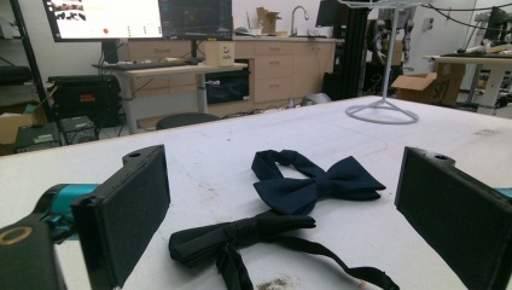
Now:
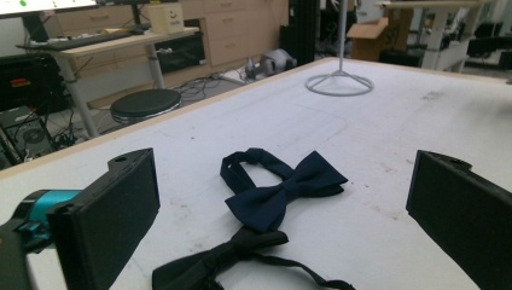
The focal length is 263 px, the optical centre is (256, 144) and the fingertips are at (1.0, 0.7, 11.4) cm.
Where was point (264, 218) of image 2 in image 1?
[291, 203]
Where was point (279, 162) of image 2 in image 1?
[313, 165]
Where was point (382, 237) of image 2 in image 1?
[422, 245]
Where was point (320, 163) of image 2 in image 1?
[356, 168]
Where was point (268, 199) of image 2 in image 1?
[297, 189]
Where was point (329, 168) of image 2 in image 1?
[365, 174]
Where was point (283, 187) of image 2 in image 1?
[314, 181]
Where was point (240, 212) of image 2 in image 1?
[267, 194]
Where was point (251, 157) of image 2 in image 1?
[285, 157]
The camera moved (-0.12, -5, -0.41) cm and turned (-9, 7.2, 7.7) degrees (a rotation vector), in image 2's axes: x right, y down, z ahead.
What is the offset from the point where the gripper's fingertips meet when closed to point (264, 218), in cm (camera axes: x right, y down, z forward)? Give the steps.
Match in image 1: (291, 203)
Lens distortion: small
Corrected for the turn = (291, 203) rotated by (9, -7.2, -7.7) degrees = (262, 158)
Disparity in y = 158 - 218 = -60 px
Pixels from centre = 158 - 144 = 14 px
Depth = (focal length * move down - pixels from centre * move ahead) / disparity = (263 * (-5) - 14 * (-0.41)) / (-60) = (-1315 - (-5.74)) / (-60) = -1309.26 / (-60) = 21.8 cm
Right of the camera = (x - centre x) * depth / focal length = (264 - 256) * 21.8 / 263 = 0.7 cm
Down from the camera = (y - centre y) * depth / focal length = (218 - 144) * 21.8 / 263 = 6.1 cm
From the fingertips = (right, down, depth) - fingertips = (0.7, 6.1, 21.8) - (1.0, 0.7, 11.4) = (-0.3, 5.4, 10.4) cm
Between the fingers? no
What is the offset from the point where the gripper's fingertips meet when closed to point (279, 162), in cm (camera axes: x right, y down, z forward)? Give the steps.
Match in image 1: (313, 165)
Lens distortion: small
Corrected for the turn = (313, 165) rotated by (9, -7.2, -7.7) degrees = (279, 118)
Disparity in y = 118 - 162 = -44 px
Pixels from centre = 118 - 144 = -26 px
Depth = (focal length * move down - pixels from centre * move ahead) / disparity = (263 * (-5) - (-26) * (-0.41)) / (-44) = (-1315 - 10.66) / (-44) = -1325.66 / (-44) = 30.1 cm
Right of the camera = (x - centre x) * depth / focal length = (279 - 256) * 30.1 / 263 = 2.6 cm
Down from the camera = (y - centre y) * depth / focal length = (162 - 144) * 30.1 / 263 = 2.1 cm
From the fingertips = (right, down, depth) - fingertips = (2.6, 2.1, 30.1) - (1.0, 0.7, 11.4) = (1.6, 1.4, 18.7) cm
Between the fingers? no
